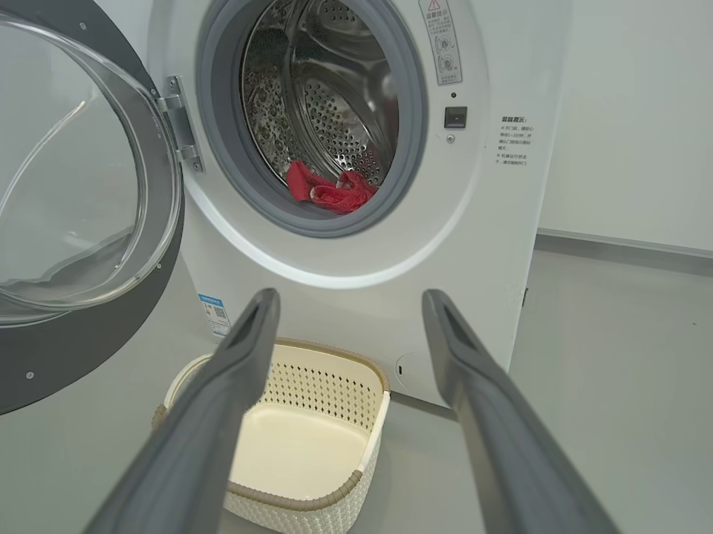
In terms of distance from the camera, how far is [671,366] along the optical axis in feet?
2.168

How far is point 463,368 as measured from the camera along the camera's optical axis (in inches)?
3.23

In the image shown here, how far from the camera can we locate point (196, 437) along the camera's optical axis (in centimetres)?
6.2

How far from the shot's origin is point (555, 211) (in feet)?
3.171

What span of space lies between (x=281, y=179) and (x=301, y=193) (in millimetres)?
54

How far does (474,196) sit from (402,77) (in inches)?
5.52

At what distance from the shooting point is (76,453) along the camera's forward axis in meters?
0.539

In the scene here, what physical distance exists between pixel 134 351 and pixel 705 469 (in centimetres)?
101.3

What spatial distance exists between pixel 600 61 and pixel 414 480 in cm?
89.3

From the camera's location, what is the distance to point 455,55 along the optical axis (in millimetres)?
359

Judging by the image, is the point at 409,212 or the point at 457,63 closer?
the point at 457,63

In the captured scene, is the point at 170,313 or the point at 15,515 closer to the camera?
the point at 15,515

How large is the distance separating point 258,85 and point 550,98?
0.406 m

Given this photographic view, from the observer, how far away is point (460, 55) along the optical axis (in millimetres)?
358

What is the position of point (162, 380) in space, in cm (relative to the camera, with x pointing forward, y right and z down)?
(67.9, -38.5, 22.3)

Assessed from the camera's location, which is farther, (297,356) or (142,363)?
(142,363)

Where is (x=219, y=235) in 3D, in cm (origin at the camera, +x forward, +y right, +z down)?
(58.5, -22.5, -5.1)

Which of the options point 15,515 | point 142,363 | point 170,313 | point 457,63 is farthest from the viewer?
point 170,313

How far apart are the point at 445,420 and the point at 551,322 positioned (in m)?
0.369

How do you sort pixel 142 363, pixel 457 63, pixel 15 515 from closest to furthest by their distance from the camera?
1. pixel 457 63
2. pixel 15 515
3. pixel 142 363

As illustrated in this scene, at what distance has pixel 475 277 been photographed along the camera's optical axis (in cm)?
44.0

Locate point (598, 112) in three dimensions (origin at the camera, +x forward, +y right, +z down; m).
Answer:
(0.835, 0.525, -0.335)

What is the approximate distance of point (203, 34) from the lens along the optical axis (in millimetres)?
456
